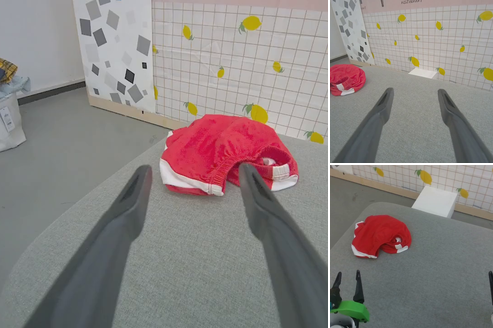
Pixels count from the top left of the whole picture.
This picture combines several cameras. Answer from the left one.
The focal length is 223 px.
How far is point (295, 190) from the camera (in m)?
0.32
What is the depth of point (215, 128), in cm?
36.0
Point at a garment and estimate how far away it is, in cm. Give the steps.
Location: (224, 150)
Edges: (162, 155), (291, 155)
Apparent span = 291 - 162 = 129 px
Actual span: about 19.0 cm
Depth = focal length * actual span / apparent span = 223 * 19.0 / 129 = 32.8 cm
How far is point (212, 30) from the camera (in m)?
0.92
